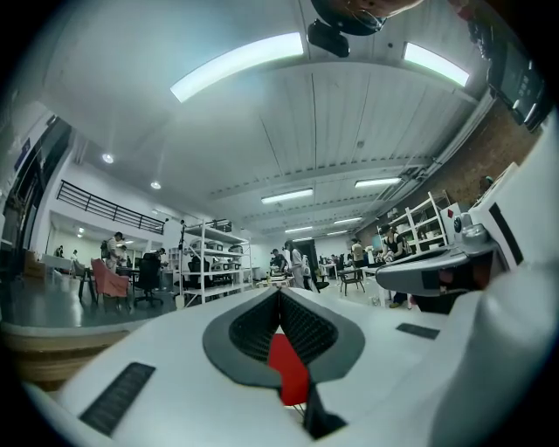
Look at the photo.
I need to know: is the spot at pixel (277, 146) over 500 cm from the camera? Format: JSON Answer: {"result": false}
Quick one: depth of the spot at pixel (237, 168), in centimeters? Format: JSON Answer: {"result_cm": 235.9}
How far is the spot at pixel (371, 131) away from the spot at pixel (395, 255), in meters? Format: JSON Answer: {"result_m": 2.185}
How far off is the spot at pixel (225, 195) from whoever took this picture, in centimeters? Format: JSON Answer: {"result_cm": 292.0}
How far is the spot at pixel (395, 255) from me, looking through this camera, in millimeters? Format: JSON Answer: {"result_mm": 1829}
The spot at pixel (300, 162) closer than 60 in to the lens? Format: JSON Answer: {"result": false}
